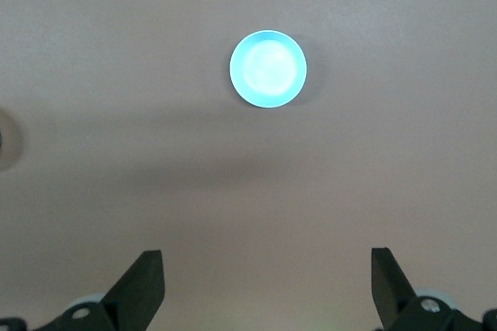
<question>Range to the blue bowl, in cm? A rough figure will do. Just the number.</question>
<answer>58</answer>
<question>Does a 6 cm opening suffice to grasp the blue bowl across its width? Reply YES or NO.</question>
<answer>NO.</answer>
